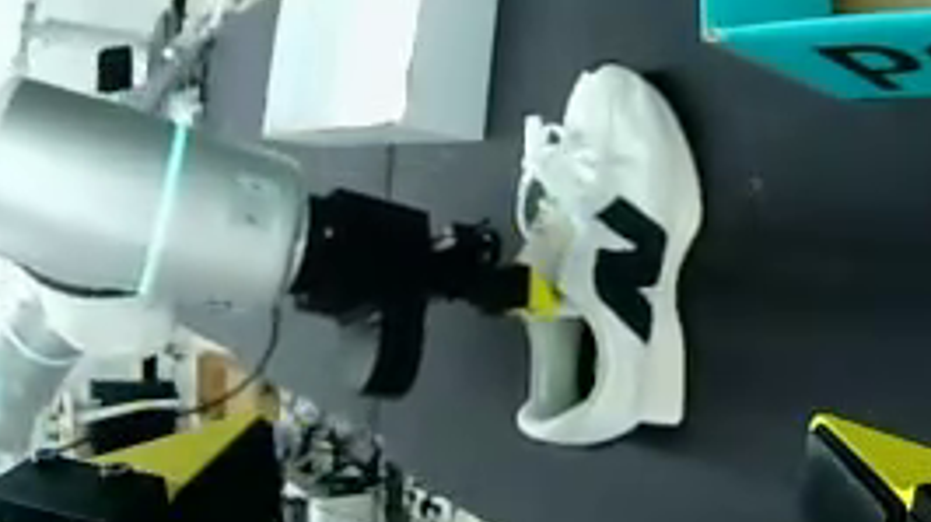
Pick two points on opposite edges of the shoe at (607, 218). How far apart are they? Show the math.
Actual size ~ 28.0 cm
Edge pixels: (607, 68), (607, 439)
Size in pixels = 439 - 68 = 371 px
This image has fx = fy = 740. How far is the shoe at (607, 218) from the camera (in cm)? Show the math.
Distance = focal length * actual size / size in pixels = 740 * 28.0 / 371 = 55.8 cm
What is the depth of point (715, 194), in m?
0.547
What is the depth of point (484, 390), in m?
0.725
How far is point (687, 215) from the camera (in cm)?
54.6
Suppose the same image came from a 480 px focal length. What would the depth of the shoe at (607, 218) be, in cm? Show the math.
Distance = focal length * actual size / size in pixels = 480 * 28.0 / 371 = 36.2 cm
